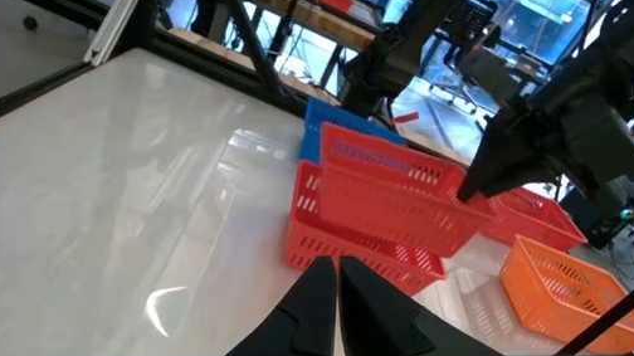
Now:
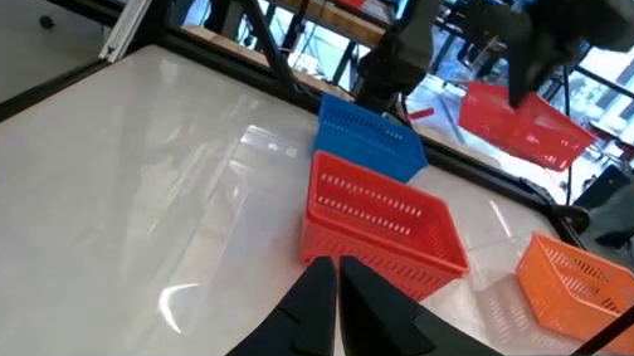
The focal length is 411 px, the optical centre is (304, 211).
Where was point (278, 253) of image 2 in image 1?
[265, 256]
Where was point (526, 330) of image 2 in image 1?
[509, 332]
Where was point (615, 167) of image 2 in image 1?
hidden
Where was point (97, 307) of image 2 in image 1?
[81, 312]
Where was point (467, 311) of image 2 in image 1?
[453, 312]
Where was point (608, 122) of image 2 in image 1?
hidden
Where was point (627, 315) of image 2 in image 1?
[606, 316]
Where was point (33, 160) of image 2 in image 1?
[15, 163]
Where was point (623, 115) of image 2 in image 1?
hidden
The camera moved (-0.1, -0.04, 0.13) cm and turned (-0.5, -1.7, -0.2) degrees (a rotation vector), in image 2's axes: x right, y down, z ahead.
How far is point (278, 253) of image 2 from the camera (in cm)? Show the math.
Match in image 1: (265, 256)
Lens distortion: small
Without the rotation = (265, 256) rotated by (0.5, 1.7, 0.2) degrees = (277, 252)
Disparity in x = 277 - 278 = -1 px, too small to triangulate
Estimated depth ≈ 38.0 cm
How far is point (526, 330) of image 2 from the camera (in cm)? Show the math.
Match in image 1: (509, 332)
Lens distortion: small
Without the rotation = (509, 332) rotated by (0.5, 1.7, 0.2) degrees = (523, 331)
Disparity in x = 523 - 526 = -3 px, too small to triangulate
Estimated depth ≈ 43.5 cm
